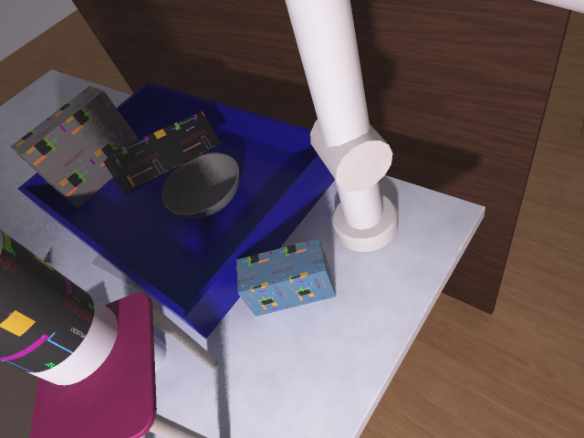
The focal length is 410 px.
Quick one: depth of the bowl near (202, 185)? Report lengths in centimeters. Its depth is about 84.4 centimetres.
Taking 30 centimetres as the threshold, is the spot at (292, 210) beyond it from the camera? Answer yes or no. Yes
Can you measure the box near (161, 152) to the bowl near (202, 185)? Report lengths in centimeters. About 14.1 centimetres, straight-line.
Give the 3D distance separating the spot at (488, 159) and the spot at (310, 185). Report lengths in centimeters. Best guess: 41.4 centimetres.
